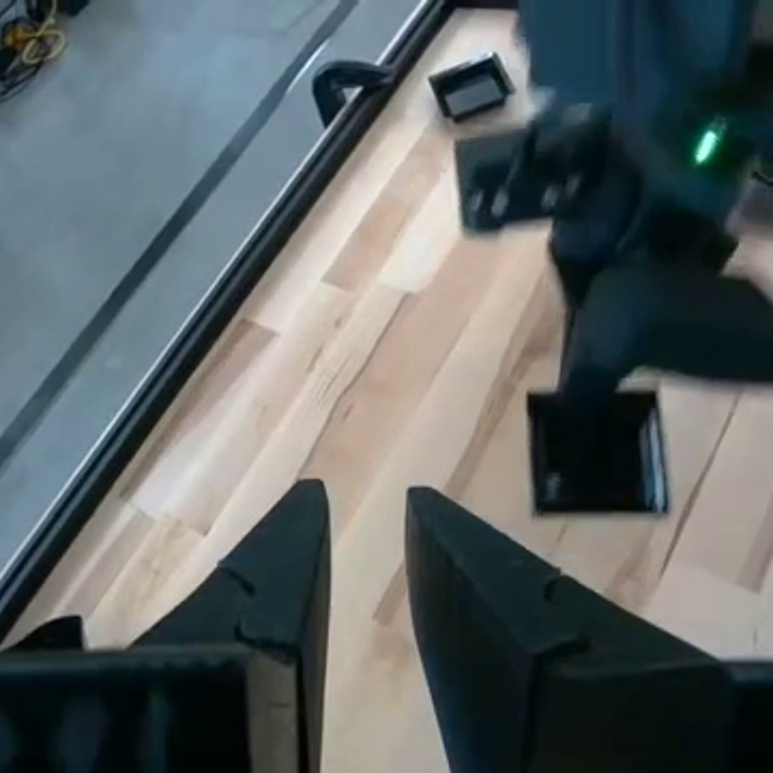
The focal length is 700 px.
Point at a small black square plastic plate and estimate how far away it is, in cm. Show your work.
Position in the image: (471, 86)
Opposite edges: (439, 100), (505, 75)
Size in pixels = sqrt((505 - 439)^2 + (100 - 75)^2) = 71 px
True size ≈ 5.9 cm
Depth = focal length * true size / size in pixels = 700 * 5.9 / 71 = 58.2 cm
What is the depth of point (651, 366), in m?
0.228
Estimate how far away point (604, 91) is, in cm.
21.8
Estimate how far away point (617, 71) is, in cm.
21.0
